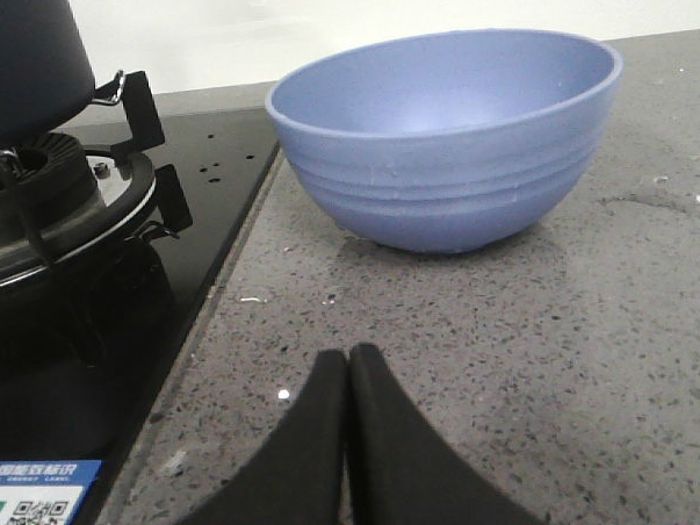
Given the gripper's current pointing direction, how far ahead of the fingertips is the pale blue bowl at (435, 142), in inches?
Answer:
roughly 3.3 inches
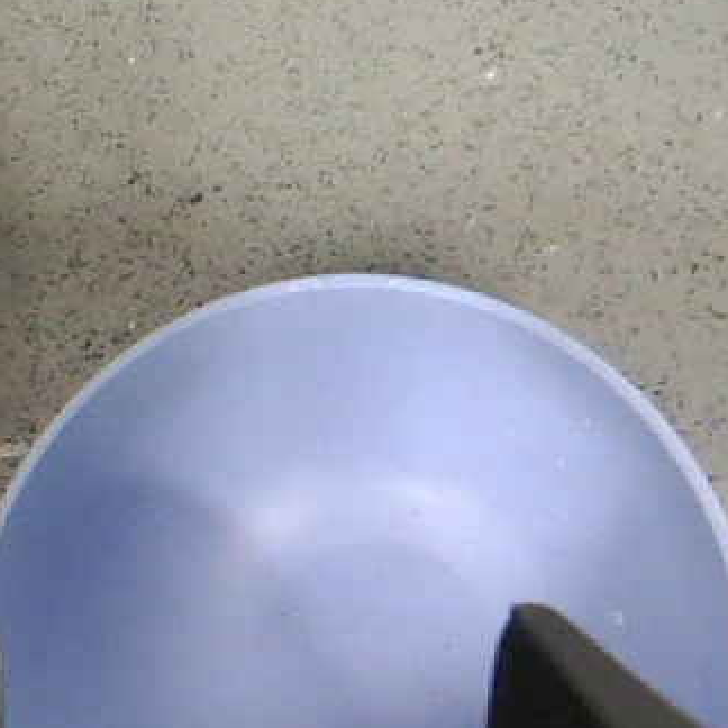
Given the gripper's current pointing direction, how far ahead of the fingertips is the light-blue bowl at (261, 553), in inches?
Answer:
roughly 5.9 inches
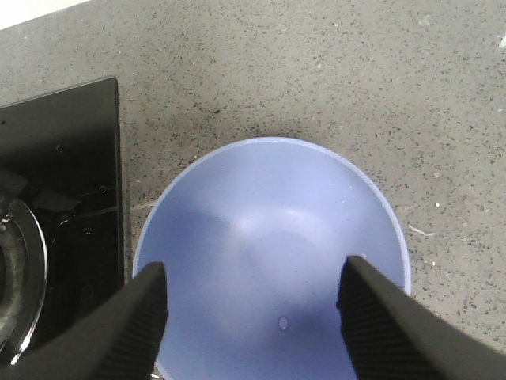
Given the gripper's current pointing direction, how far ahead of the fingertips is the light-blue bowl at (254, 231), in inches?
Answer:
roughly 6.0 inches
